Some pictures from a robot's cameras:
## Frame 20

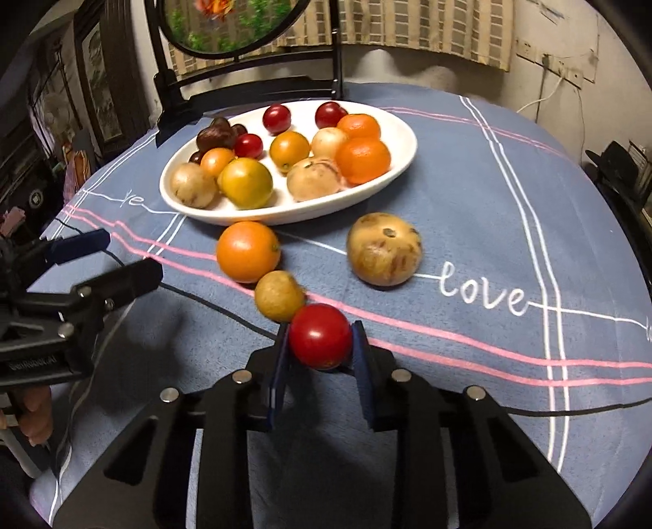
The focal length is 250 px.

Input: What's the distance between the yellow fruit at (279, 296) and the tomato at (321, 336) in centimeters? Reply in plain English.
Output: I get 3.5 cm.
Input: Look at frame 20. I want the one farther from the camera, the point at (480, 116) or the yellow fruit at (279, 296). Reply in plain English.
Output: Probably the point at (480, 116).
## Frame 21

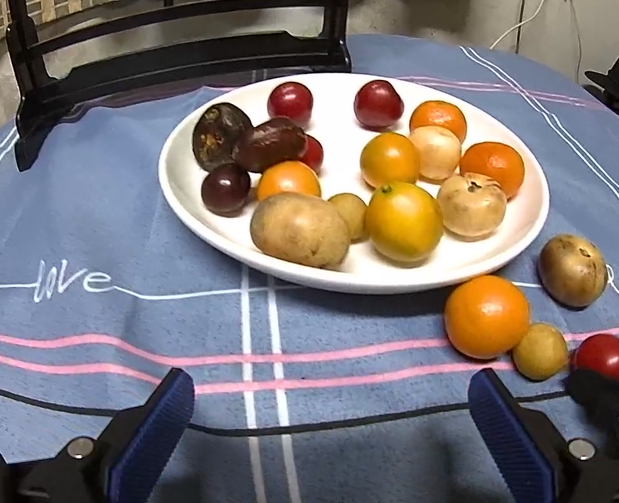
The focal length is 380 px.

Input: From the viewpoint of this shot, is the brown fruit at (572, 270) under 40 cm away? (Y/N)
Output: Y
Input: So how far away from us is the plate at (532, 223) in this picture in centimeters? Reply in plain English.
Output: The plate at (532, 223) sits about 18.3 cm away.
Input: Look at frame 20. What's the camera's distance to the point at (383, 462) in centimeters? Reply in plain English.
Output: That's 8.5 cm.
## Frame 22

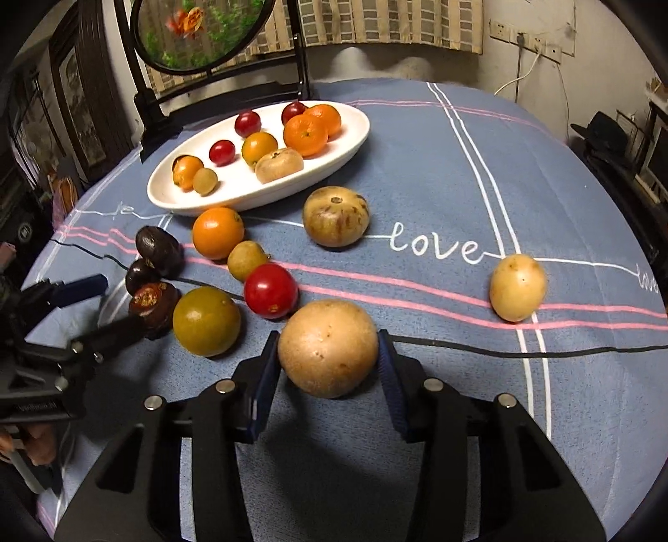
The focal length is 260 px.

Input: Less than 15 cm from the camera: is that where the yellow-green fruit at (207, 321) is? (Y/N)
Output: Y
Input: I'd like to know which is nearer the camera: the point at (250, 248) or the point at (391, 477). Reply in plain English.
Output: The point at (391, 477) is closer.
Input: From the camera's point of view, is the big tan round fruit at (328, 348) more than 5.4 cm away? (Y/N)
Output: Y
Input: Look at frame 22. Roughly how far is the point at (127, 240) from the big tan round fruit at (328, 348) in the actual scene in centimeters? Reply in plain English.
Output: It comes to 26.1 cm.
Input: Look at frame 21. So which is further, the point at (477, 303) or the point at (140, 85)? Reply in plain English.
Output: The point at (140, 85) is the more distant one.
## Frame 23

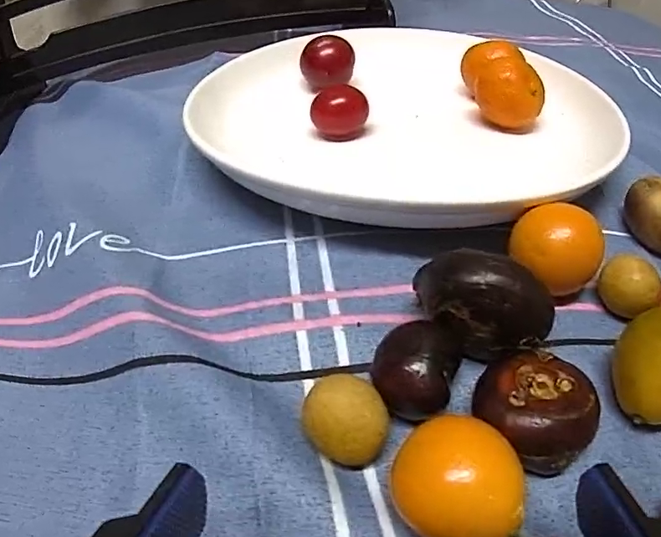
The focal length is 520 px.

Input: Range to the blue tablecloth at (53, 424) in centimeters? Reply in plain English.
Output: Estimated at 16.1 cm.
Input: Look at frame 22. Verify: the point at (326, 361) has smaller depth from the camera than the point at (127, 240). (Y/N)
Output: Y
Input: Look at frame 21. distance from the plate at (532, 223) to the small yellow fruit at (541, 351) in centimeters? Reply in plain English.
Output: 7.7 cm or so.
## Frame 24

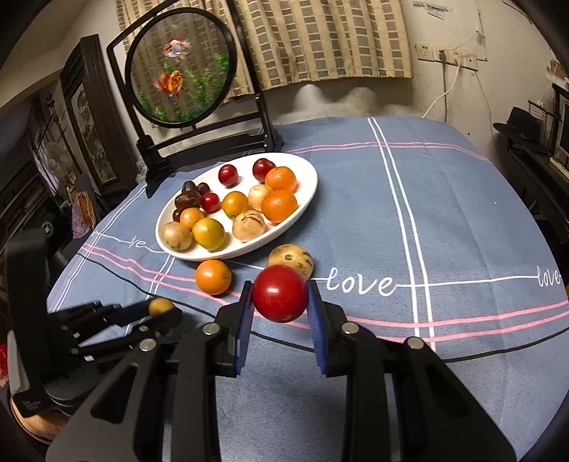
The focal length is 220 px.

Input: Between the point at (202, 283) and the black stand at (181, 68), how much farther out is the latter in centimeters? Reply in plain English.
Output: It's 12.2 cm deeper.
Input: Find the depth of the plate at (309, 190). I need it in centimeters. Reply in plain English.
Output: It's 27.1 cm away.
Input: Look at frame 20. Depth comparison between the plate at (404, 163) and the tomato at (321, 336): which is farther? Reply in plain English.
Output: The plate is further.
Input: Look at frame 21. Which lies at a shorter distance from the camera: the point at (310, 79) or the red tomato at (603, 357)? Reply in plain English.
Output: Going with the red tomato at (603, 357).
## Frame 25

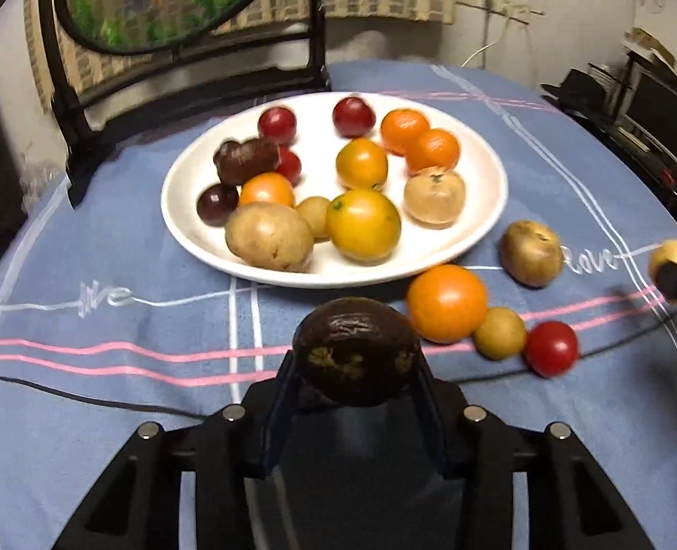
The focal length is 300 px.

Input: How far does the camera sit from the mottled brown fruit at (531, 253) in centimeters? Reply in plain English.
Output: I'd say 14.8 cm.
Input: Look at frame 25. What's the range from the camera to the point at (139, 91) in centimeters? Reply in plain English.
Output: Its depth is about 70.9 cm.
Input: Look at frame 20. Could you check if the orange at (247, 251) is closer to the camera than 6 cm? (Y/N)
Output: N
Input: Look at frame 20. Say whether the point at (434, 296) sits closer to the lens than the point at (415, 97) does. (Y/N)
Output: Y
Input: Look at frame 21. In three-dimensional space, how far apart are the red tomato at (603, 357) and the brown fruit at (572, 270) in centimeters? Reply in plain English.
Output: Roughly 5.6 cm in a straight line.
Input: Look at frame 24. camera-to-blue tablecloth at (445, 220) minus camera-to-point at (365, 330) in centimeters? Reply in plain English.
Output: The gap is 12.8 cm.
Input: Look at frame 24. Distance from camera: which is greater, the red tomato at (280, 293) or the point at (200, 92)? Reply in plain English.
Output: It would be the point at (200, 92).
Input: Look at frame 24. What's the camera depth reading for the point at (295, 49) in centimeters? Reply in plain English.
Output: Its depth is about 71.4 cm.
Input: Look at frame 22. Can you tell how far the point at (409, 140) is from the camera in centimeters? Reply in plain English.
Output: Roughly 24.5 cm from the viewpoint.
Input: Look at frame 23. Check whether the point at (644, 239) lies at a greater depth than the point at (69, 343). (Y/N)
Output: Y
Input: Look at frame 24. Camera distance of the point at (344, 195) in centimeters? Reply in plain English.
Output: It's 28.4 cm away.
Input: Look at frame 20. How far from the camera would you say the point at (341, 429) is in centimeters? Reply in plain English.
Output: 9.8 cm, roughly.
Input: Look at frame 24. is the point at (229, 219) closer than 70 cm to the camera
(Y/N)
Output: Y
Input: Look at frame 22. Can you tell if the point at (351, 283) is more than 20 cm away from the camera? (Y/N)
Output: N
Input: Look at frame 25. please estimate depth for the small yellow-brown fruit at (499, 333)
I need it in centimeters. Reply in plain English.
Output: Roughly 12.6 cm.
